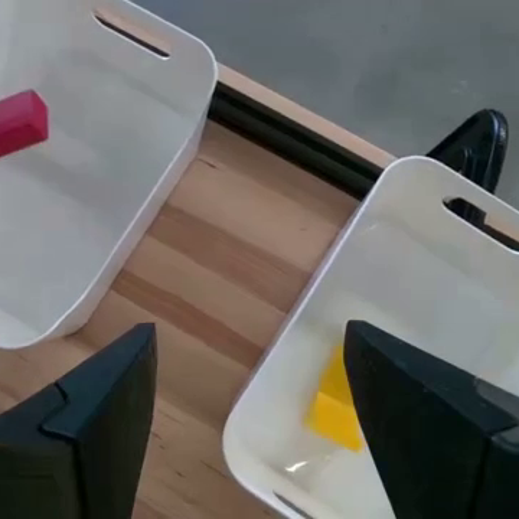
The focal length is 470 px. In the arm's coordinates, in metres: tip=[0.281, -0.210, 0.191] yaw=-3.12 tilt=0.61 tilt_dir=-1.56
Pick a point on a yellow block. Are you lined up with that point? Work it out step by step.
Yellow block: pixel (333, 415)
Going straight down, the gripper lands at: (225, 365)
Gap right in the image: about 0.064 m
Gap up in the image: about -0.030 m
Image right, in the arm's axes = (cos(yaw), sin(yaw)) = (cos(-3.12), sin(-3.12)) = (-1.000, -0.022)
Image up, in the arm's axes = (-sin(yaw), cos(yaw)) = (0.022, -1.000)
Move = gap right * image right + gap up * image up = 0.064 * (-1.000, -0.022) + (-0.030) * (0.022, -1.000) = (-0.065, 0.029) m
Target = tip + move = (0.281, -0.210) + (-0.065, 0.029) = (0.216, -0.181) m
Length of the move = sqrt((-0.065)^2 + 0.029^2) = 0.071 m
Lined up (within 0.02 m)? 0.071 >= 0.02, so no
